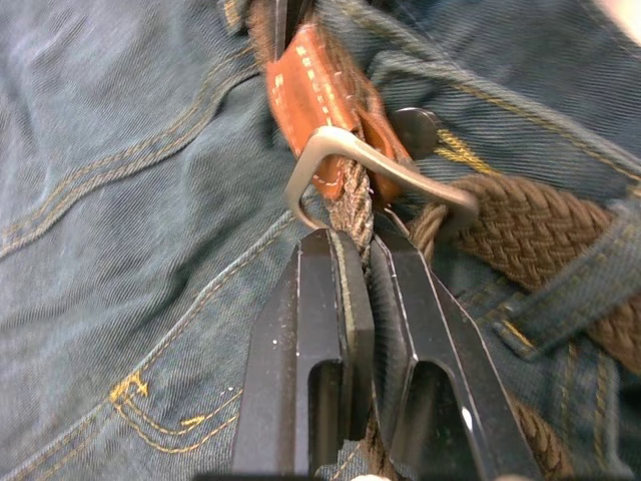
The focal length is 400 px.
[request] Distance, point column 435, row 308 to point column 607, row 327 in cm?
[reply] 5.8
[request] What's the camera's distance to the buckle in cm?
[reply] 8.4
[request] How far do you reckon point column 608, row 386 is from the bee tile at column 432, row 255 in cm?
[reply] not in view
